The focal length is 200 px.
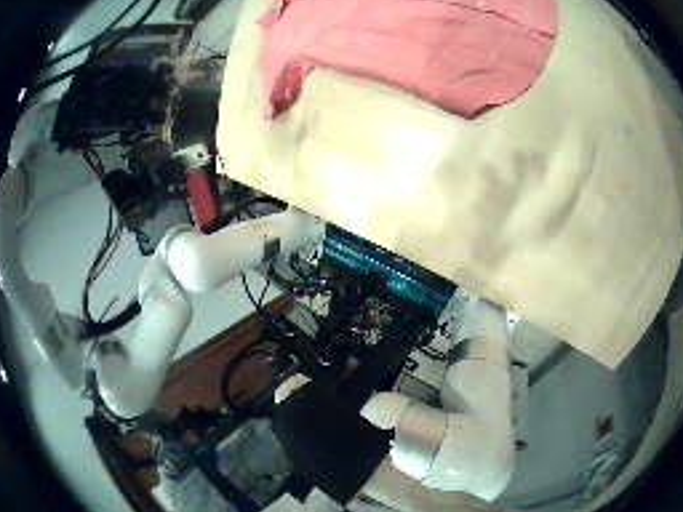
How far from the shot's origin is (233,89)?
447 mm

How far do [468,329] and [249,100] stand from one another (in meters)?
0.710

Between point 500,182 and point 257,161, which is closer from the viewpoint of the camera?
point 500,182

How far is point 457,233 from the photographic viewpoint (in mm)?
277

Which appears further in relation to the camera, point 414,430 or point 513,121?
point 513,121

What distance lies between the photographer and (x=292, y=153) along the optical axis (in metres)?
0.408

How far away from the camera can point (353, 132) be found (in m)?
0.314

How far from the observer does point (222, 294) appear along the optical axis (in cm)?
169.6

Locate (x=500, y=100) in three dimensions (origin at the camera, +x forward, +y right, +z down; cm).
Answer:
(17.0, 20.5, -20.5)

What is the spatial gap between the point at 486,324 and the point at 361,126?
1.243ft

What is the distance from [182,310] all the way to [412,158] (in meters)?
0.440

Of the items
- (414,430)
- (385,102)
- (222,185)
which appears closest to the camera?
(414,430)

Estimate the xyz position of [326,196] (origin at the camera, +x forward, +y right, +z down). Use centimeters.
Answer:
(39.5, -3.0, -12.0)

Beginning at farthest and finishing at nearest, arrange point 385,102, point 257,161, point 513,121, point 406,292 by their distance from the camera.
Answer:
point 257,161 > point 406,292 > point 385,102 > point 513,121

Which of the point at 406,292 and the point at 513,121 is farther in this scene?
the point at 406,292

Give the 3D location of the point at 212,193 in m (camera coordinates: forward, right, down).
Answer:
(1.305, -0.960, -0.459)

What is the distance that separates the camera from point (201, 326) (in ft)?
4.379

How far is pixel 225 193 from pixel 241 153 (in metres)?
1.794

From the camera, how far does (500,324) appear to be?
254 millimetres

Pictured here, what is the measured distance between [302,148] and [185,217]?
1.686m

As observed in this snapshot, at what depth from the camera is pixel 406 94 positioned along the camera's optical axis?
0.794 feet

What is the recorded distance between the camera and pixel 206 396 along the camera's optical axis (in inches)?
41.48

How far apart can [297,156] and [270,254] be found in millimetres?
218
